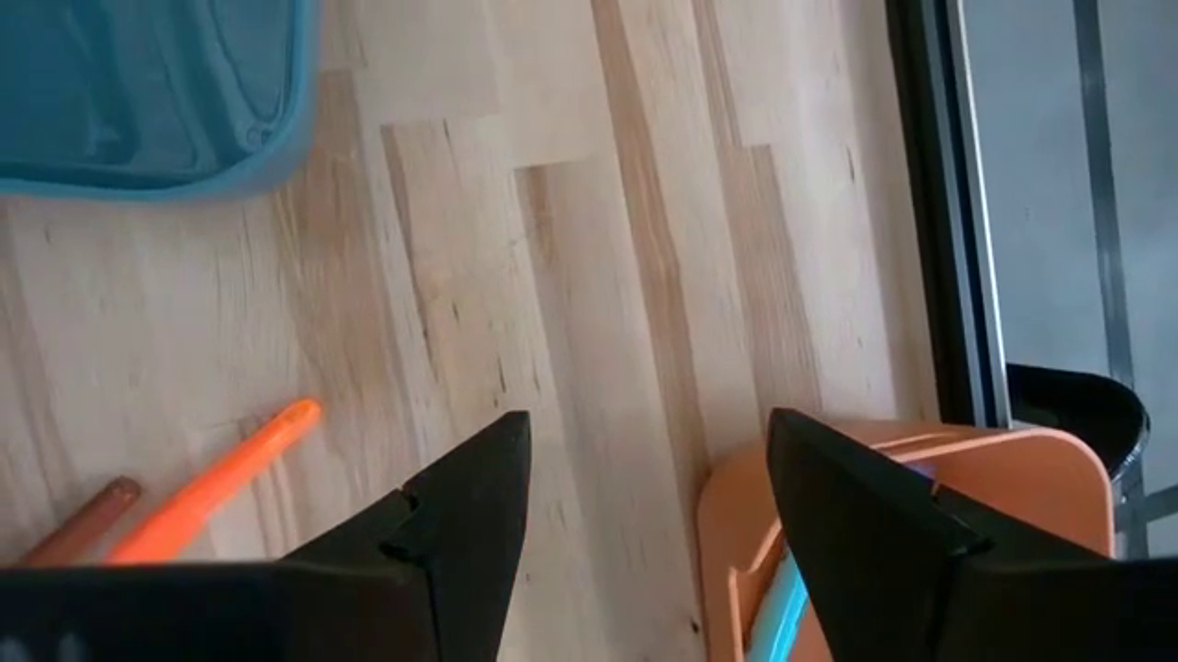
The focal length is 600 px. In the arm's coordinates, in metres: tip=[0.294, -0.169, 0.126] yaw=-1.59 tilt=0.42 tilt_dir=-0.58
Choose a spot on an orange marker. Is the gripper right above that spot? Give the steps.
Orange marker: at (157, 541)
Where the gripper would land: (548, 374)
Offset right in the picture ≈ -0.139 m
Offset up in the picture ≈ -0.057 m
Picture right, in the arm's axes = (cos(yaw), sin(yaw)) = (cos(-1.59), sin(-1.59)) = (-0.019, -1.000)
Picture up, in the arm's axes = (-sin(yaw), cos(yaw)) = (1.000, -0.019)
Move = offset right * picture right + offset up * picture up = -0.139 * (-0.019, -1.000) + (-0.057) * (1.000, -0.019) = (-0.054, 0.140) m
New position = tip + move = (0.294, -0.169) + (-0.054, 0.140) = (0.240, -0.029) m
Length of the move = sqrt((-0.054)^2 + 0.140^2) = 0.150 m
Lined up (within 0.02 m)? 0.150 >= 0.02, so no
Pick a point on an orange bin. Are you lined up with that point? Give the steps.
Orange bin: at (1027, 471)
Where the gripper would land: (548, 374)
Offset right in the picture ≈ 0.182 m
Offset up in the picture ≈ -0.037 m
Picture right, in the arm's axes = (cos(yaw), sin(yaw)) = (cos(-1.59), sin(-1.59)) = (-0.019, -1.000)
Picture up, in the arm's axes = (-sin(yaw), cos(yaw)) = (1.000, -0.019)
Move = offset right * picture right + offset up * picture up = 0.182 * (-0.019, -1.000) + (-0.037) * (1.000, -0.019) = (-0.040, -0.181) m
New position = tip + move = (0.294, -0.169) + (-0.040, -0.181) = (0.254, -0.350) m
Length of the move = sqrt((-0.040)^2 + (-0.181)^2) = 0.185 m
Lined up (within 0.02 m)? 0.185 >= 0.02, so no
